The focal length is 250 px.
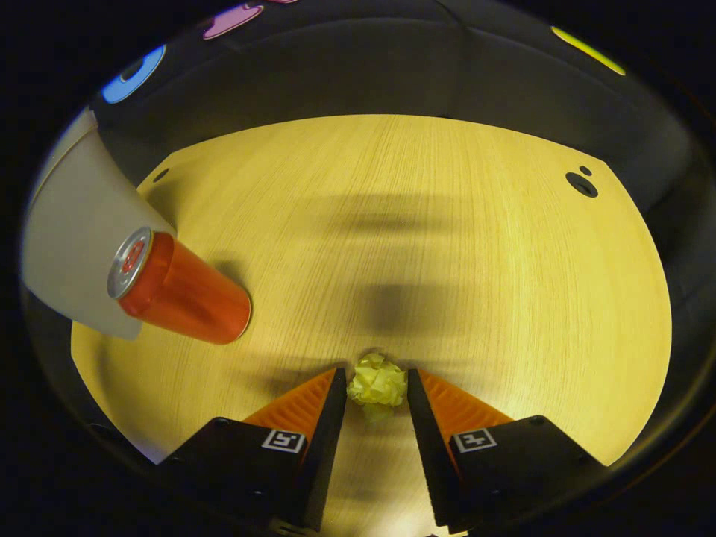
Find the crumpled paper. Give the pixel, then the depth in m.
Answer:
[376,385], 0.130 m

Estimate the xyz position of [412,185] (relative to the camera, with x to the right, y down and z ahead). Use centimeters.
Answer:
(5.7, -10.0, 23.2)

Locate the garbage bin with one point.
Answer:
[77, 239]

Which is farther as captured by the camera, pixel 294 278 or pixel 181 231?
pixel 181 231

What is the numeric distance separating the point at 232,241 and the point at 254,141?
26.8 centimetres

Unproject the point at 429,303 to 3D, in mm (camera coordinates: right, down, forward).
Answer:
(53, 29, 169)

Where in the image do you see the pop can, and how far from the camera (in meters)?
[181, 289], 0.106 meters

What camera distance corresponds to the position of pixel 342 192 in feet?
0.778

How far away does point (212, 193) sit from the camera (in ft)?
0.914

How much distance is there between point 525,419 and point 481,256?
0.154 metres

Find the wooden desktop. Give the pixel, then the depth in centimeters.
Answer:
(453, 246), 19.1 centimeters

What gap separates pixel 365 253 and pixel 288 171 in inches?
6.86

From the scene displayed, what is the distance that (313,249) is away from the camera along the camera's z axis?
20.5 cm

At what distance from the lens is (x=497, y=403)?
12.1 cm

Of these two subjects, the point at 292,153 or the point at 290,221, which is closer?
the point at 290,221

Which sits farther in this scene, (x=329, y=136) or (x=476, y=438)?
(x=329, y=136)

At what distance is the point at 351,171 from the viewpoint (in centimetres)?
25.4

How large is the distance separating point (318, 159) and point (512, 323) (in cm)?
29.5

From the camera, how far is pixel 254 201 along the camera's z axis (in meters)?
0.251

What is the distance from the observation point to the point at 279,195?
9.78 inches

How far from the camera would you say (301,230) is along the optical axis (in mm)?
218
